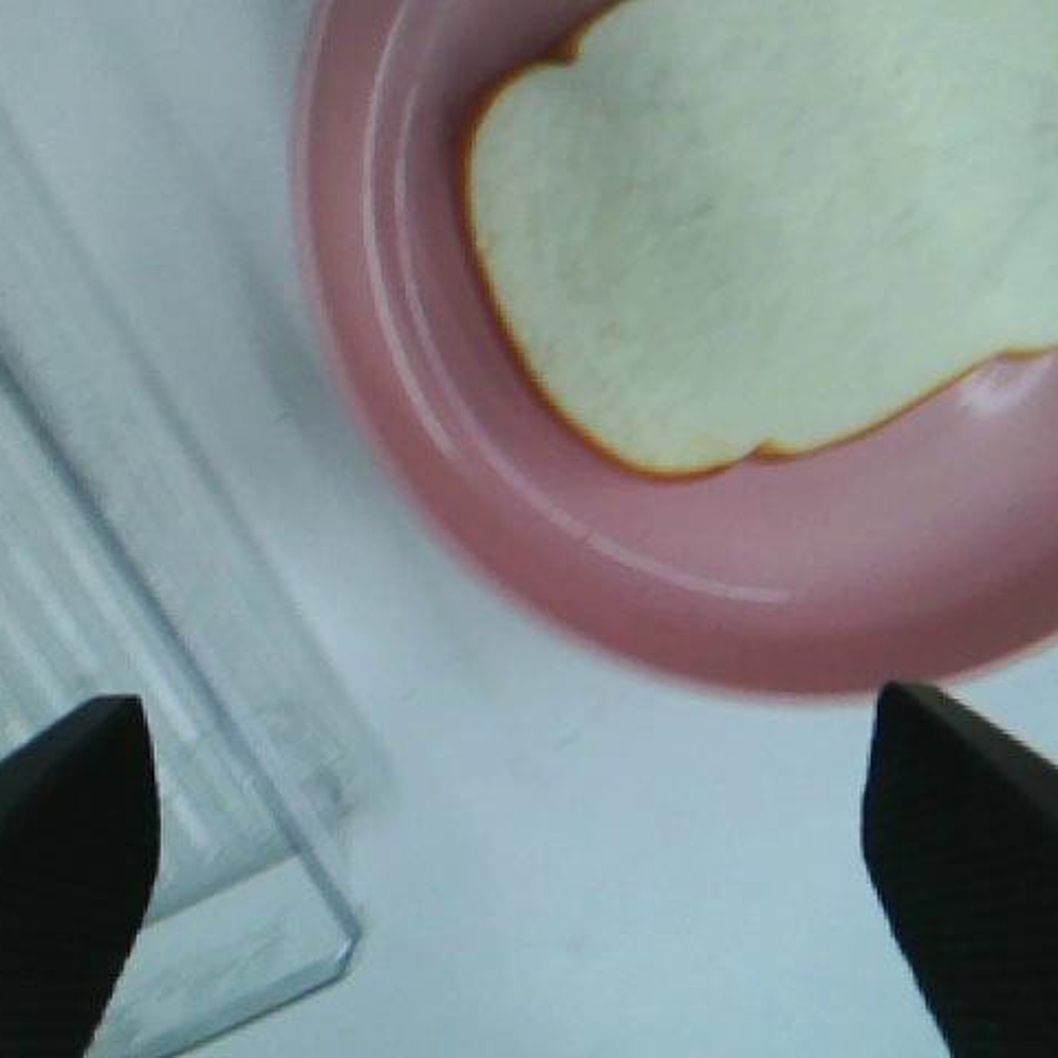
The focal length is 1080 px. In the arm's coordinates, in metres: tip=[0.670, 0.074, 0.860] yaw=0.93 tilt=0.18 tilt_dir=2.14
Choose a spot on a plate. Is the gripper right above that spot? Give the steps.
Plate: at (926, 549)
Where the gripper would land: (467, 534)
Gap right in the picture ≈ 0.107 m
Gap up in the picture ≈ -0.008 m
Picture right, in the arm's axes = (cos(yaw), sin(yaw)) = (cos(0.93), sin(0.93)) = (0.598, 0.802)
Picture up, in the arm's axes = (-sin(yaw), cos(yaw)) = (-0.802, 0.598)
Move = gap right × picture right + gap up × picture up = 0.107 × (0.598, 0.802) + (-0.008) × (-0.802, 0.598) = (0.070, 0.081) m
Goal = tip + move = (0.670, 0.074) + (0.070, 0.081) = (0.740, 0.155) m
Distance to move = √(0.070² + 0.081²) = 0.107 m
Lined up (within 0.02 m)? 0.107 ≥ 0.02, so no
